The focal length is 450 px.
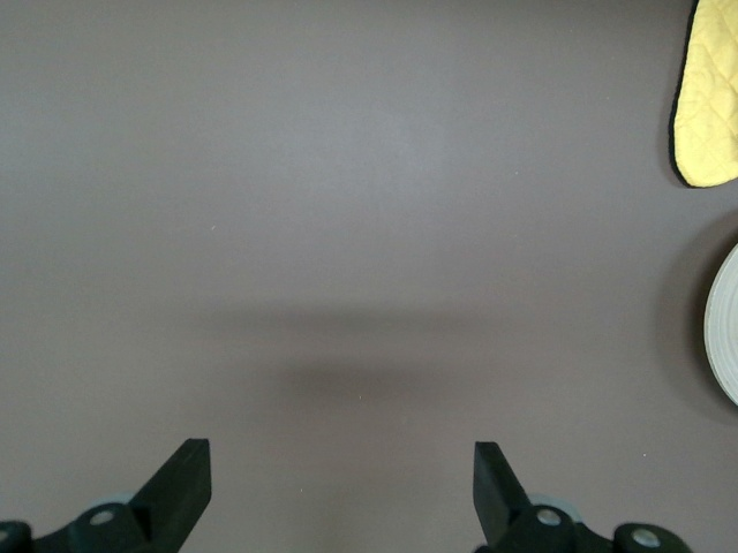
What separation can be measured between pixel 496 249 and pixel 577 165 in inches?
5.50

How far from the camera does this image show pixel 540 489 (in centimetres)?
59.3

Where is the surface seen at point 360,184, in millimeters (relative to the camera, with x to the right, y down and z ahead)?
(-15, -116, 536)

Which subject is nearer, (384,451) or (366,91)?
(366,91)

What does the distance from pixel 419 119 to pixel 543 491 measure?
50.8 centimetres

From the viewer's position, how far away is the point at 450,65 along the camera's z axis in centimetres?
52.0

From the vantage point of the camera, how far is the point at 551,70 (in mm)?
523

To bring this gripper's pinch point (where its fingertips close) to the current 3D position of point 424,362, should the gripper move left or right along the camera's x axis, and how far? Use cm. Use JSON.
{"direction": "right", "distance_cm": 7.6}

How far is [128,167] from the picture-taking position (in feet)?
1.735

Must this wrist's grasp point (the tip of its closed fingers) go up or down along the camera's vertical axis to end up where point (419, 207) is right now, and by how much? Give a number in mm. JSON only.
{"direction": "up", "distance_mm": 151}

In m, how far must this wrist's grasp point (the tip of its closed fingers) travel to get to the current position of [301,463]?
0.459

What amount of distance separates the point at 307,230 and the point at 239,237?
0.273 feet

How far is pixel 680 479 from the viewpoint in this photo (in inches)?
23.41

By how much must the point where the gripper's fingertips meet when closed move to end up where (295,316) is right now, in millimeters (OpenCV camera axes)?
(-85, -19, 390)

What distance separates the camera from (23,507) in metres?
0.582

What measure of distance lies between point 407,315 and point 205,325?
251 millimetres

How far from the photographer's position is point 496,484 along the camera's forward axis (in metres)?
0.122

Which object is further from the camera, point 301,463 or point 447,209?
point 301,463

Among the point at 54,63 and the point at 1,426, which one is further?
the point at 1,426

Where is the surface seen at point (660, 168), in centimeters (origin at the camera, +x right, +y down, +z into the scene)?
(35.0, -13.8, 54.0)

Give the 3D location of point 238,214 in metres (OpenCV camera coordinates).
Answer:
(-0.162, -0.080, 0.538)

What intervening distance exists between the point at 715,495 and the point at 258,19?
0.842m

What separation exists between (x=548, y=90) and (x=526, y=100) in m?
0.028

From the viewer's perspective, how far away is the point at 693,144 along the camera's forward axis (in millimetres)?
521

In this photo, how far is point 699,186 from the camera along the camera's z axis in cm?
53.4
